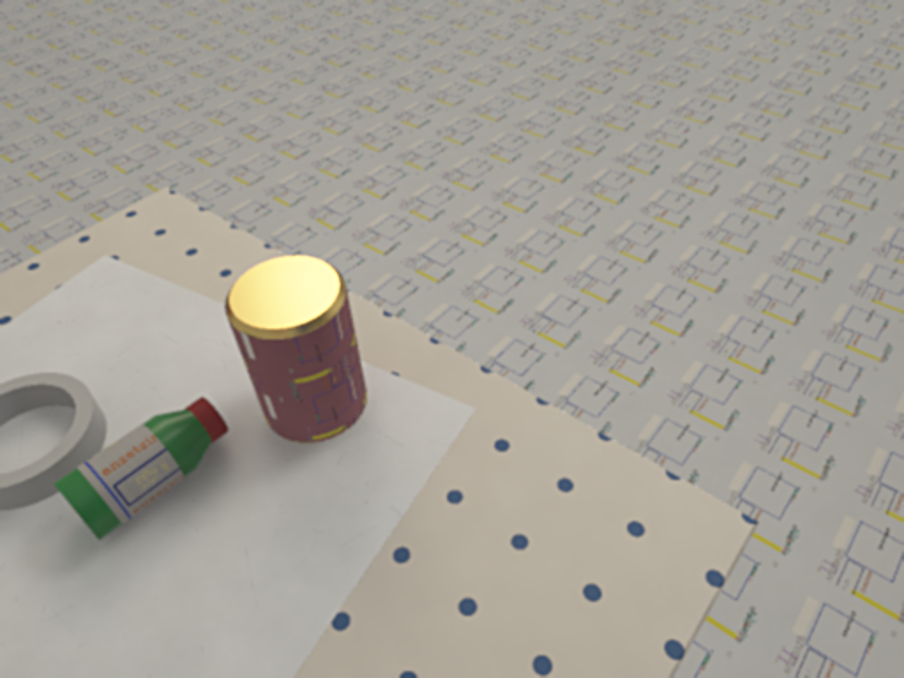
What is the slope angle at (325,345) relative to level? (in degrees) About 90 deg
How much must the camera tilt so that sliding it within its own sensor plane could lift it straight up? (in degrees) About 45 deg
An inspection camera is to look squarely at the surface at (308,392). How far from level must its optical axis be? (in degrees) About 0 deg
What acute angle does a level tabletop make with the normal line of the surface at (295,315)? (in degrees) About 89 deg
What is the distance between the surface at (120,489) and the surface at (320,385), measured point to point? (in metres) About 0.132 metres
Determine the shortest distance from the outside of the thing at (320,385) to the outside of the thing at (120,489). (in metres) About 0.025 metres
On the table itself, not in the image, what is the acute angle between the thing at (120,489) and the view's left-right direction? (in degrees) About 48 deg
